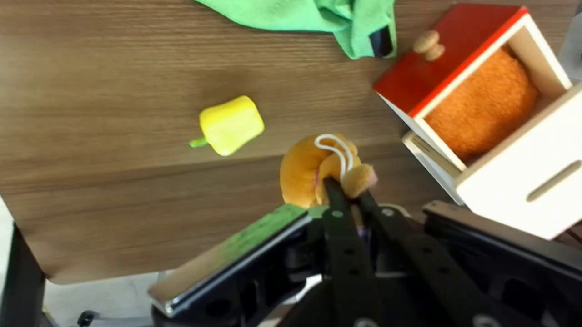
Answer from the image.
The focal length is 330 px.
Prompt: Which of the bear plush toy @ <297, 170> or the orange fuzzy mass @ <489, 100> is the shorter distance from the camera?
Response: The bear plush toy.

